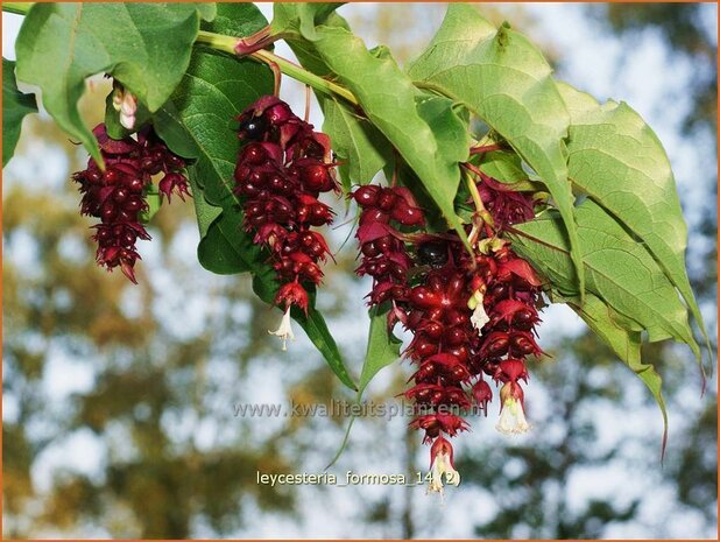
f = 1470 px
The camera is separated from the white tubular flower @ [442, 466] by 394 millimeters.
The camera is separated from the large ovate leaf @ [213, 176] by 438 millimeters.
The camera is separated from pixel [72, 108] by 326 millimeters.
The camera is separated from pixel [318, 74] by 415 millimeters.
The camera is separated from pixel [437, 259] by 407 millimeters.
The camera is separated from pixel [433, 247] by 406 millimeters.
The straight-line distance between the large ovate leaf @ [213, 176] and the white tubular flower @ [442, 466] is 113 millimeters.
